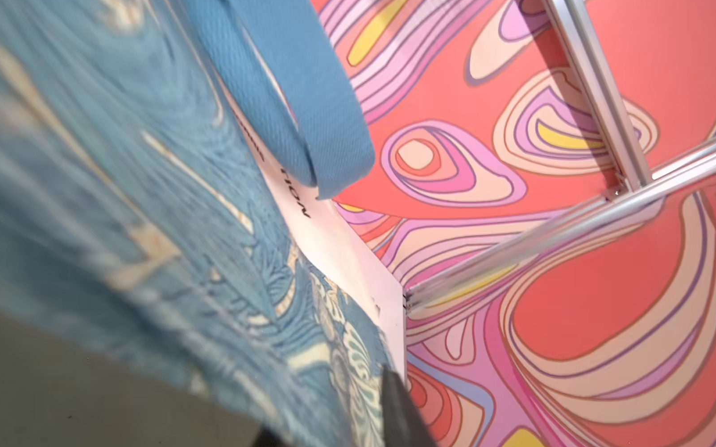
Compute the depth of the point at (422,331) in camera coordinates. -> around 66.2 cm
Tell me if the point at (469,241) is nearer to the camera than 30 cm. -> no
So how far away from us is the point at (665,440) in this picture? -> around 32.6 cm
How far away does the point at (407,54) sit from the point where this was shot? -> around 49.6 cm
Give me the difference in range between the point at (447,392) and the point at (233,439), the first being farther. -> around 30.1 cm
